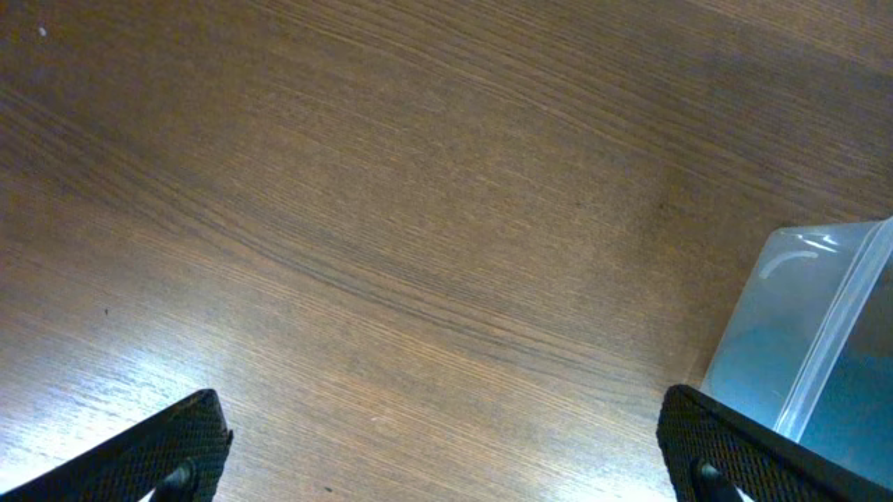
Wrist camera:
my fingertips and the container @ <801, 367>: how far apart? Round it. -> 8 in
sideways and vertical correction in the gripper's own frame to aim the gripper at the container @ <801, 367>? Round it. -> 7 in right, 3 in down
